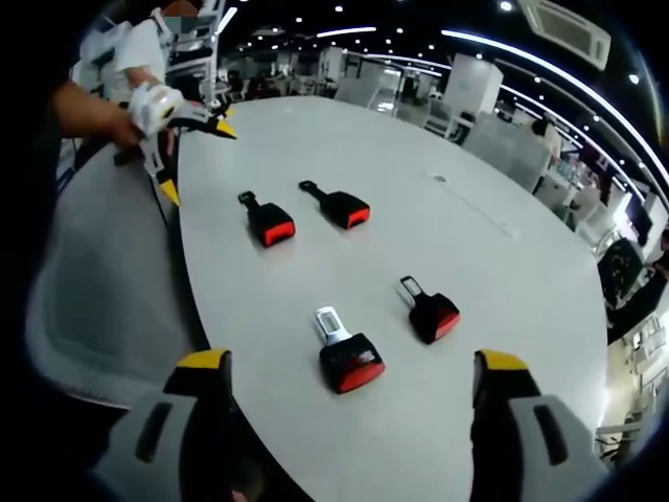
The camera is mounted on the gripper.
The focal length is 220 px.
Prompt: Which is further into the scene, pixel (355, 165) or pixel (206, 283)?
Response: pixel (355, 165)

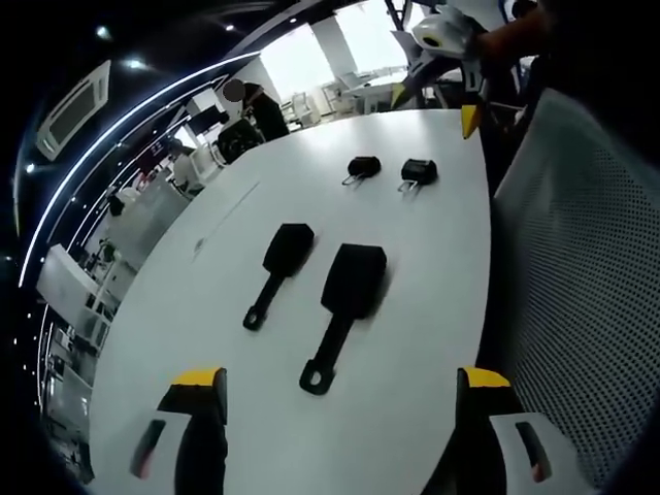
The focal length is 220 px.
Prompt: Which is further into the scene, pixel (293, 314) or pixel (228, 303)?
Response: pixel (228, 303)

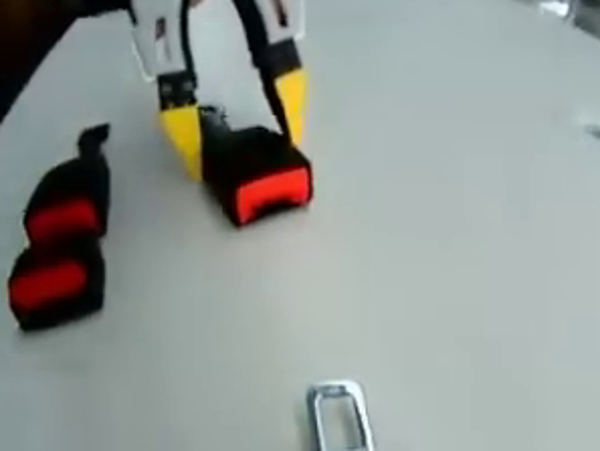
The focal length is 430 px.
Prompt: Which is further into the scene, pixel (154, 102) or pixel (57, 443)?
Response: pixel (154, 102)

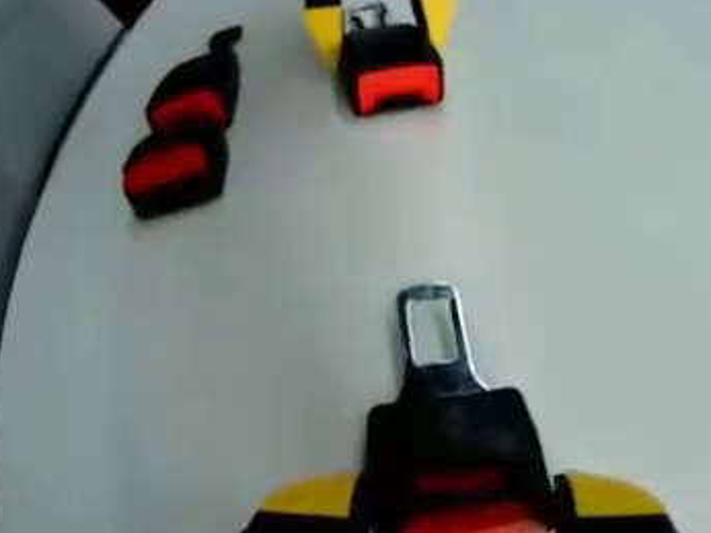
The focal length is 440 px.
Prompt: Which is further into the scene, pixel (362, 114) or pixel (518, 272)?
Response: pixel (362, 114)

